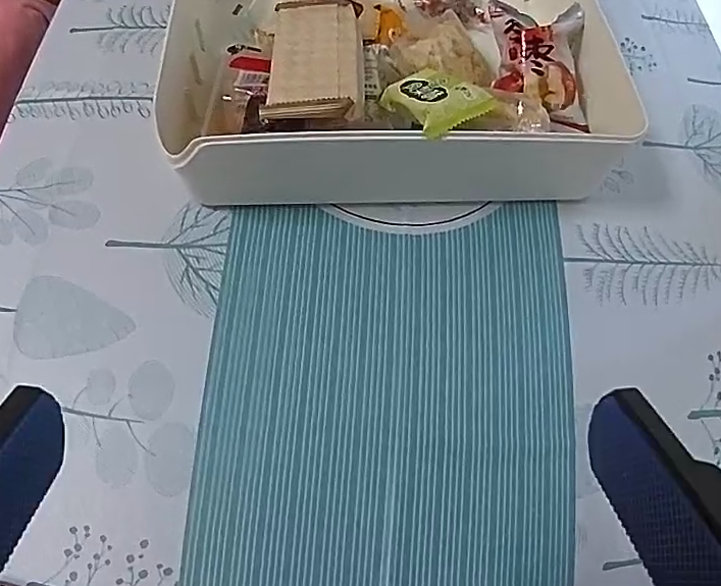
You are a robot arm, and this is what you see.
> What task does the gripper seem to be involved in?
Probably picking up or sorting packaged snacks.
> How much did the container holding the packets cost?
Can't tell from the photo.
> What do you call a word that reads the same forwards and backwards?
It is called a palindrome.
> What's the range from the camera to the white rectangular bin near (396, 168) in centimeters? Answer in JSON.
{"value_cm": 38.3}
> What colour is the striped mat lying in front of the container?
The striped mat is teal with pale lines.
